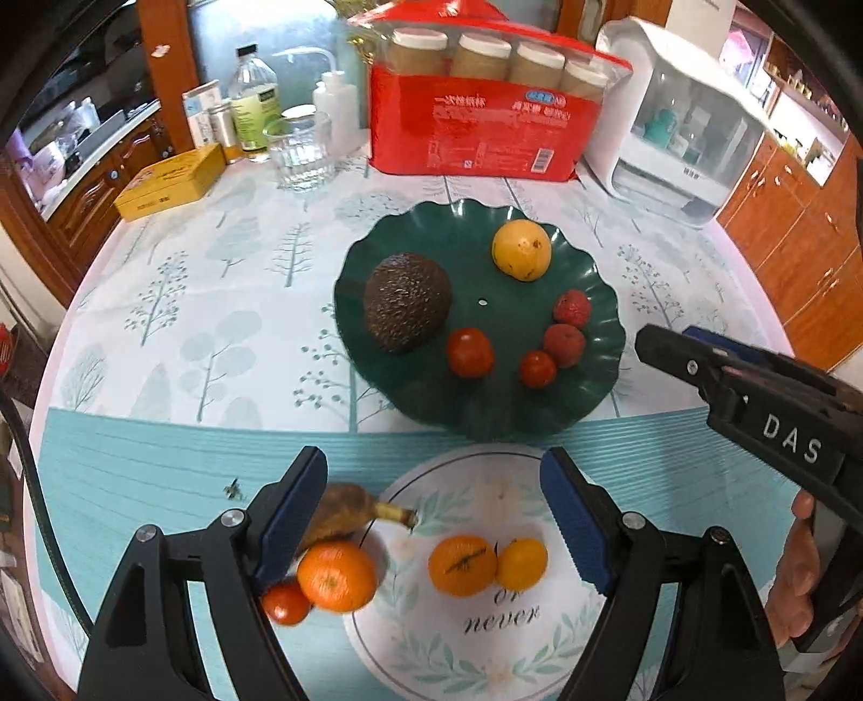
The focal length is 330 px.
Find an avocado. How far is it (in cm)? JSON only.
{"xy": [408, 302], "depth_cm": 21.2}
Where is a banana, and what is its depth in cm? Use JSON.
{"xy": [346, 513], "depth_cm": 17.0}
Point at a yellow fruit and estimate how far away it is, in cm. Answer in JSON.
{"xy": [522, 249], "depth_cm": 25.7}
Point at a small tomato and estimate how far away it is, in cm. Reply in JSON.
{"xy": [286, 603], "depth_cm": 14.5}
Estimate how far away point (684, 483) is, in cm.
21.4
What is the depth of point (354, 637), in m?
0.156
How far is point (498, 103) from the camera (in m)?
0.275
